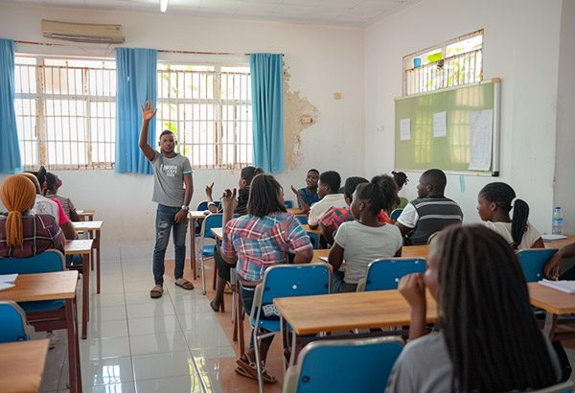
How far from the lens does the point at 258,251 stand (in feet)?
10.1

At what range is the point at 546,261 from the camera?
3.06m

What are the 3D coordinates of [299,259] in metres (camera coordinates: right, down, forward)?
(0.07, 0.38, 3.05)

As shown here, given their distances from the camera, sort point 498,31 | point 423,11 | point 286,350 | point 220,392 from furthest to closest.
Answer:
1. point 423,11
2. point 498,31
3. point 220,392
4. point 286,350

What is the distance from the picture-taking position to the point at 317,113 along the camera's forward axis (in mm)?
7984

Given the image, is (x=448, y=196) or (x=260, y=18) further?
(x=260, y=18)

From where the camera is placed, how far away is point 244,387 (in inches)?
125

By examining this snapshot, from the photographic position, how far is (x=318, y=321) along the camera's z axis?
1973 millimetres

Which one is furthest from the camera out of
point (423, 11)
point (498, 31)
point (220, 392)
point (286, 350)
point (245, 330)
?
point (423, 11)

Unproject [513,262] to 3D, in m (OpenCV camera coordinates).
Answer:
(0.51, 0.15, 1.14)

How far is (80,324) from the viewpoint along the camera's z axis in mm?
4391

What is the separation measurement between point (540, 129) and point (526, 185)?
0.55 meters

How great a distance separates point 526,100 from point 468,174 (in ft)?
3.60

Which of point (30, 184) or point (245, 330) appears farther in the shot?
point (245, 330)

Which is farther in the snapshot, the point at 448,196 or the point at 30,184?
the point at 448,196

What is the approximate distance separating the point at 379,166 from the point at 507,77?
292cm

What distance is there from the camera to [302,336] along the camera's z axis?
2521 millimetres

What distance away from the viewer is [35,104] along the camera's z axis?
6953 millimetres

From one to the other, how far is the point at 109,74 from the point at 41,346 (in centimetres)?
611

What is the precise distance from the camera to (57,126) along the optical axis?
7.06 metres

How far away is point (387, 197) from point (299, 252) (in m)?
0.72

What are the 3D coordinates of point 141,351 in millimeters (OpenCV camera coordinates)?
(-1098, 1163, 3781)

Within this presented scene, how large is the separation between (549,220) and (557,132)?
81cm
